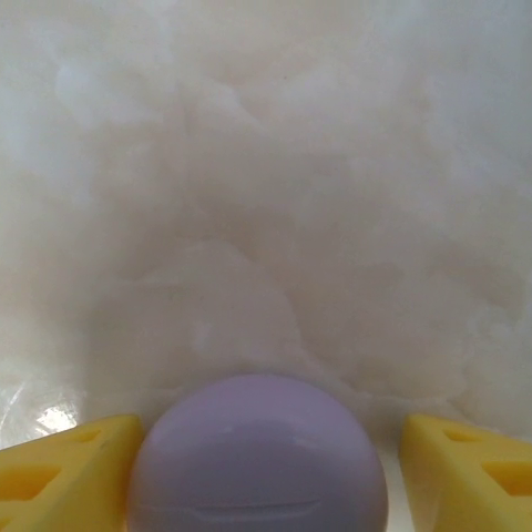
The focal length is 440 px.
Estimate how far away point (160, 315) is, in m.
0.090
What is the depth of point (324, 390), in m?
0.092
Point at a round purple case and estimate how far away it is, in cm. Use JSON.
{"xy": [261, 453], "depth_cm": 7.5}
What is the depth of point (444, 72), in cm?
8.3
